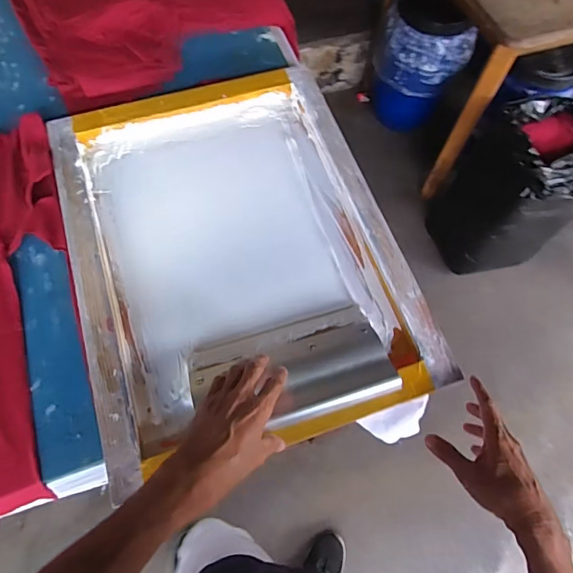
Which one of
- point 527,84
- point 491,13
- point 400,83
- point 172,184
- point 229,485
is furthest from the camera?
point 400,83

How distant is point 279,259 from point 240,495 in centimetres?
91.6

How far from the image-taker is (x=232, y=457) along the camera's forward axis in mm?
420

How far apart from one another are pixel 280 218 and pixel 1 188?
449mm

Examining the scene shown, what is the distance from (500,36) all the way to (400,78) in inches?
22.08

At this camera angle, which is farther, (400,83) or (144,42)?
(400,83)

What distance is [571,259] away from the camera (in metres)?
1.766

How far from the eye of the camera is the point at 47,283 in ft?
2.153

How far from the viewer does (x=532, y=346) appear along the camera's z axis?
1636 millimetres

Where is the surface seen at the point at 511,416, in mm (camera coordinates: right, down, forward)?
(794, 461, 1555)

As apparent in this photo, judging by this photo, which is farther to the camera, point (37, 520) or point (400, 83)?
point (400, 83)

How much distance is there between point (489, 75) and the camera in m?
1.313

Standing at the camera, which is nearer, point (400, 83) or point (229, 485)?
point (229, 485)

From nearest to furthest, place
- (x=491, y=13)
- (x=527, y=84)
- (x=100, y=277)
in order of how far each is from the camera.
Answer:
(x=100, y=277) → (x=491, y=13) → (x=527, y=84)

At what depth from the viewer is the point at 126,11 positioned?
2.523 ft

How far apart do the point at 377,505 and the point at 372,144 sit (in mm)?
1534

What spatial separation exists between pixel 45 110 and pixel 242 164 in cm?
37.1

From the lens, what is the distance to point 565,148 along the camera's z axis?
1366mm

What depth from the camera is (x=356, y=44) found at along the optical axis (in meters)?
1.860

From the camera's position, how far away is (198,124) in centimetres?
75.8

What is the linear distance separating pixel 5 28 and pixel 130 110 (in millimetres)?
386

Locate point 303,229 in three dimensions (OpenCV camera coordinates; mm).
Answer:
(27, -89, 692)

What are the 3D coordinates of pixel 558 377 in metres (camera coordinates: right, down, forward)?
(0.971, 0.324, 1.569)
